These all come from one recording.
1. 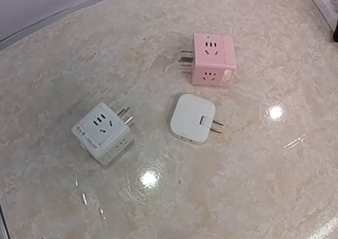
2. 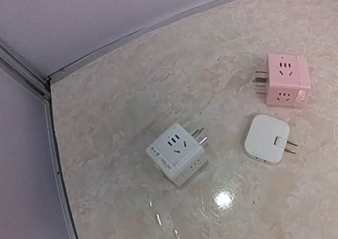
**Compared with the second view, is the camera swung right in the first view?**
yes

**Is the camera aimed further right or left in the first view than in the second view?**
right

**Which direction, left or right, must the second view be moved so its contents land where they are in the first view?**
left

